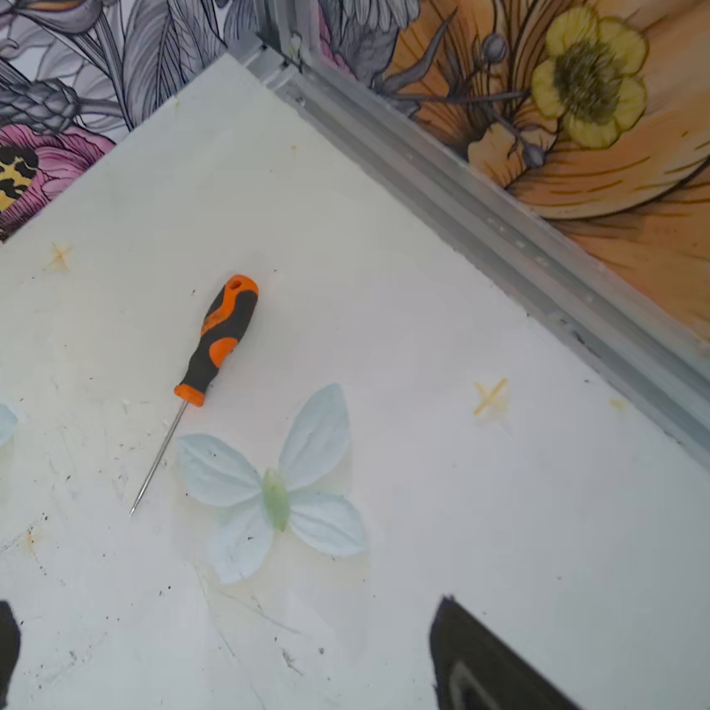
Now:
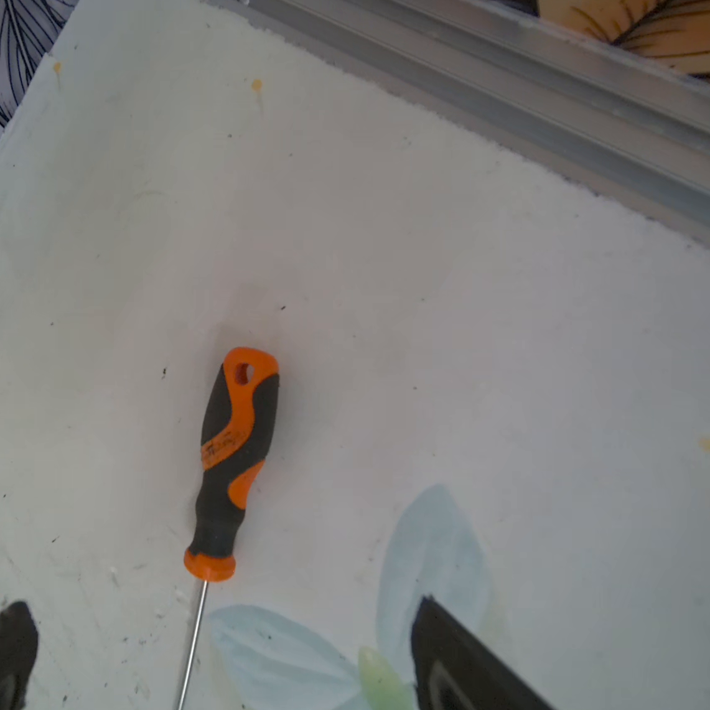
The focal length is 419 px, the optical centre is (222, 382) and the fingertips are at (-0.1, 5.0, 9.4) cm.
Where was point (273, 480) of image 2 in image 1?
[241, 360]
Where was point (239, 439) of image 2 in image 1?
[222, 317]
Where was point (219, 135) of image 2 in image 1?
[264, 167]
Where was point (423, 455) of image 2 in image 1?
[330, 365]
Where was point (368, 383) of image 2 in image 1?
[308, 319]
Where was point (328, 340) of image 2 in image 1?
[291, 290]
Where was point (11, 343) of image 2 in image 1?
[97, 255]
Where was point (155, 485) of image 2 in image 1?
[165, 353]
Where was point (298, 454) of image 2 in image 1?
[257, 350]
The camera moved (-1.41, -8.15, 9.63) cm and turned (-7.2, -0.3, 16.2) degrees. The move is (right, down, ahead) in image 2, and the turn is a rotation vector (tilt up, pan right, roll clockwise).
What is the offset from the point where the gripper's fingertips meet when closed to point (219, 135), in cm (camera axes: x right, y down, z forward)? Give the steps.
Match in image 1: (264, 167)
Lens distortion: small, but non-square pixels can throw off triangulation
Estimated depth ≈ 18.2 cm
Right of the camera ≈ -0.1 cm
Down from the camera ≈ -10.1 cm
From the fingertips = (right, down, depth) - fingertips = (-0.1, -10.1, 18.2) - (-0.1, 5.0, 9.4) = (0.0, -15.1, 8.8) cm
Is that point where the fingertips would close? no
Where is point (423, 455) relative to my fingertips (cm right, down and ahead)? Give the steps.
Match in image 1: (330, 365)
Lens distortion: small
Without the rotation = (330, 365) rotated by (7.2, 0.3, -16.2) degrees = (318, 282)
Shift in y = 282 - 455 = -173 px
Pixels from centre = 282 - 382 = -100 px
Depth = (focal length × move down - pixels from centre × move ahead) / shift = (419 × (-8.15) - (-100) × 9.63) / (-173) = (-3414.85 - (-963)) / (-173) = -2451.85 / (-173) = 14.2 cm
Right of the camera ≈ 6.8 cm
Down from the camera ≈ 2.3 cm
From the fingertips = (right, down, depth) - fingertips = (6.8, 2.3, 14.2) - (-0.1, 5.0, 9.4) = (6.9, -2.7, 4.8) cm
Is that point where the fingertips would close? no
